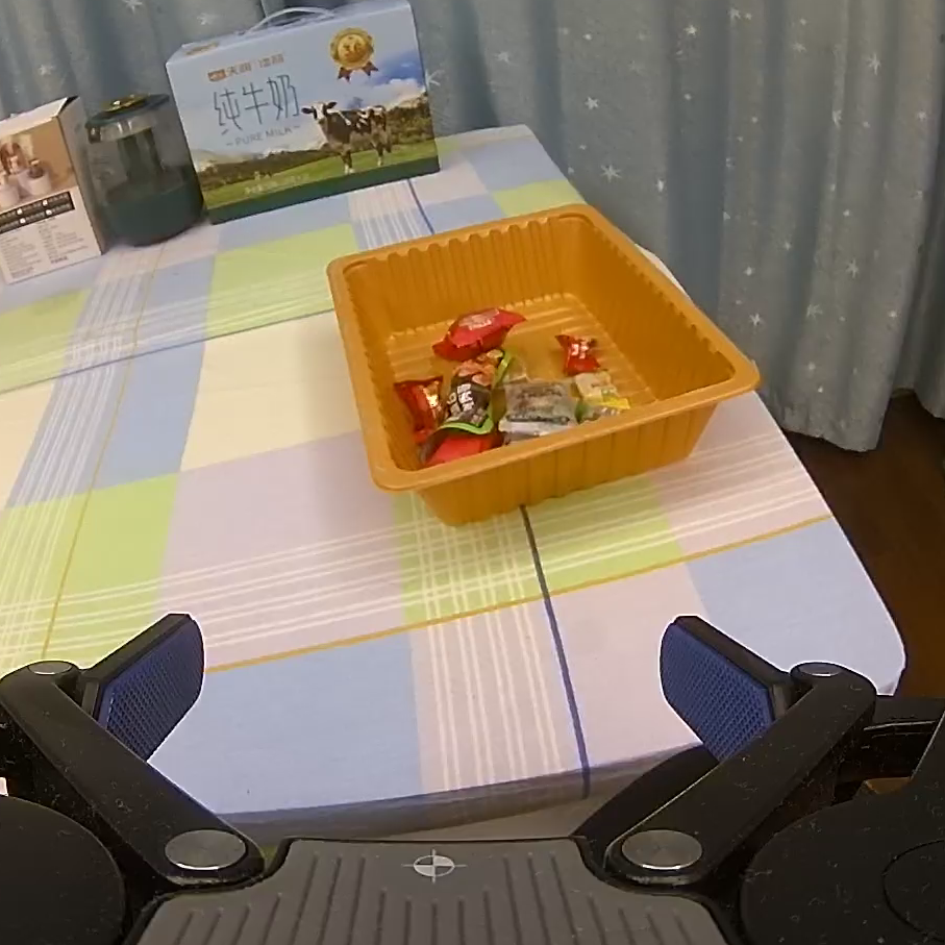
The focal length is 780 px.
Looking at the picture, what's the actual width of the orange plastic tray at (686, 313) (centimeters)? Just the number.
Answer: 21.5
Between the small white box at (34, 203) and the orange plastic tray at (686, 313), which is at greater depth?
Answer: small white box
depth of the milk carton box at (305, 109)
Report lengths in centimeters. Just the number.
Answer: 79.7
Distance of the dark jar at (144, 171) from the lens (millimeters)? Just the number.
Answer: 813
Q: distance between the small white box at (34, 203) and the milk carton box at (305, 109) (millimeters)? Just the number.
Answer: 336
